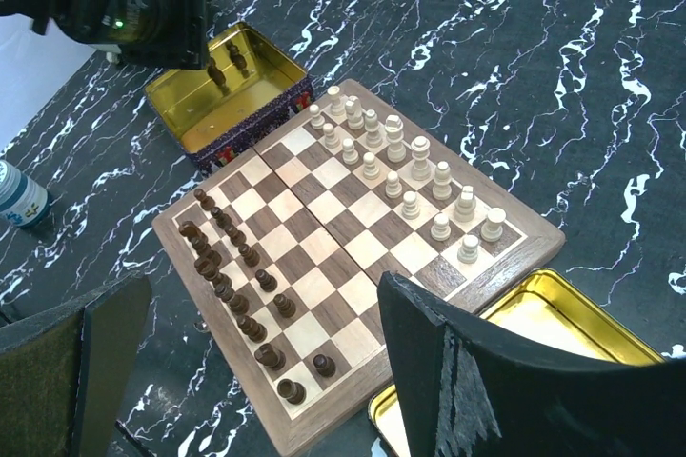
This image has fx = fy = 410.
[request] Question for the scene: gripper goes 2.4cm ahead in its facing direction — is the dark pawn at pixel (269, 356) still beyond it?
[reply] yes
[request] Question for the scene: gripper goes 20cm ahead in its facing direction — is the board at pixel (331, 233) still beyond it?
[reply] no
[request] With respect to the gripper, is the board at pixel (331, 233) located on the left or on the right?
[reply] Right, that's it.
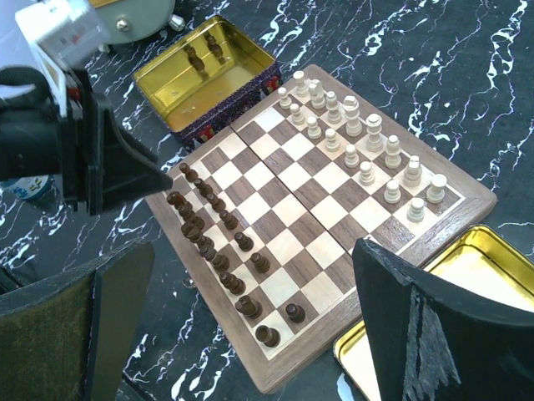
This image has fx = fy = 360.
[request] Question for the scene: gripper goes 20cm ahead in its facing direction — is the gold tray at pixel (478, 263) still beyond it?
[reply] no
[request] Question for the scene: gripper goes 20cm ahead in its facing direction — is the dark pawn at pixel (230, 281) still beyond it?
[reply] no
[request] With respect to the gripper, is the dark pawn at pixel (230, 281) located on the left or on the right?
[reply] Left, that's it.
